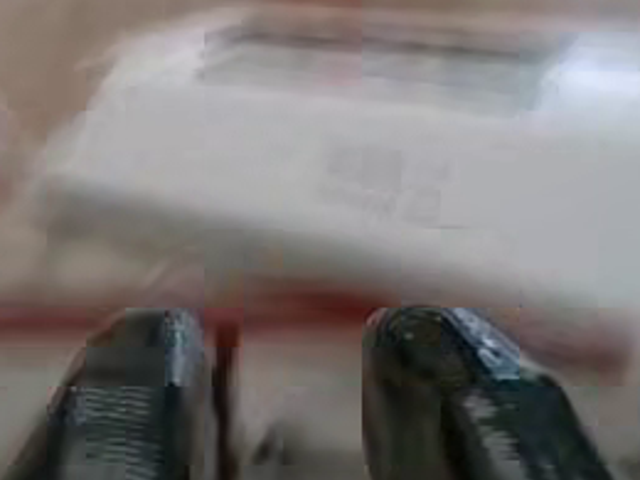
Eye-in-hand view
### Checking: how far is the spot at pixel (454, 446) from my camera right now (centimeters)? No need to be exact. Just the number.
7

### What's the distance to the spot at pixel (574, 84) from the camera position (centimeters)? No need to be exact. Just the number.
30

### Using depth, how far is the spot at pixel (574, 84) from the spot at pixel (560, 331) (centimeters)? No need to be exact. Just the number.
8

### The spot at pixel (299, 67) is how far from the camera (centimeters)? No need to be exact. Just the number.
34

